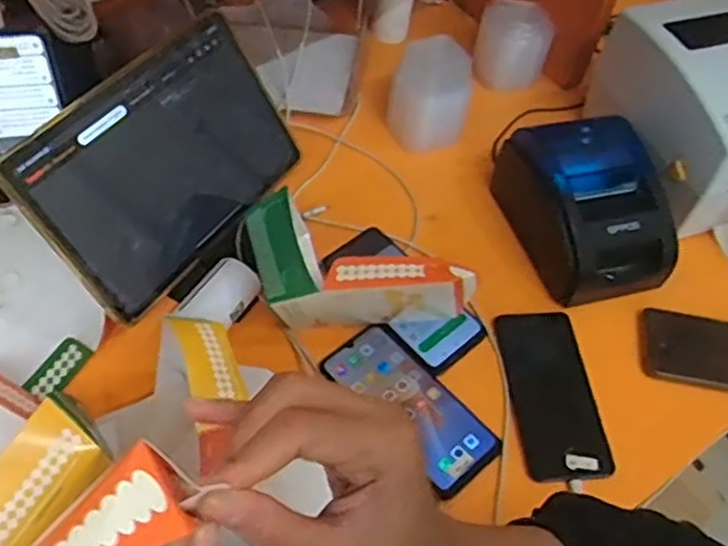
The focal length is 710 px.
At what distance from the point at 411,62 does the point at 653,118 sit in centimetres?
26.2

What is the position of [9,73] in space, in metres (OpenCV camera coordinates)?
(-0.338, -0.190, 0.681)

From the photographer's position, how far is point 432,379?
0.649 m

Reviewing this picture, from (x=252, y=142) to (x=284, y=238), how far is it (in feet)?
0.507

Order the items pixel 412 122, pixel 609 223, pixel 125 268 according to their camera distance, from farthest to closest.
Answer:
pixel 412 122 → pixel 609 223 → pixel 125 268

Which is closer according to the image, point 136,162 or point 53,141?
point 53,141

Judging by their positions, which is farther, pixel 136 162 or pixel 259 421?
pixel 136 162

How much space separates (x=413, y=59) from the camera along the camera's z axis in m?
0.789

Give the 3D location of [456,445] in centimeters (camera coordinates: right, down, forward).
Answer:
(8.0, 14.9, 61.6)

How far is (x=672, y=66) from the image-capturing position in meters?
0.691

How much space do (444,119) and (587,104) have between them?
0.202 metres

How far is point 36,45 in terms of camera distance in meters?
0.668

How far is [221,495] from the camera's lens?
9.40 inches

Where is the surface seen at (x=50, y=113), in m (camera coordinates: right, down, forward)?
(-0.312, -0.159, 0.710)

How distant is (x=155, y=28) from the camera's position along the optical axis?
821 millimetres

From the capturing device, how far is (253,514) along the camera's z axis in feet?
0.792

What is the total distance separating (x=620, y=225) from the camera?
679 mm

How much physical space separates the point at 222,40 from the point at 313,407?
1.598 ft

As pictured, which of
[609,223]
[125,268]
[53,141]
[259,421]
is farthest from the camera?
[609,223]

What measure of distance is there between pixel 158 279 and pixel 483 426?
1.039 ft

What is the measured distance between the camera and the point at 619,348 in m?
0.718

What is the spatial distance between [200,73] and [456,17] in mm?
502

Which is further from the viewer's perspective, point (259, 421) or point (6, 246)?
point (6, 246)
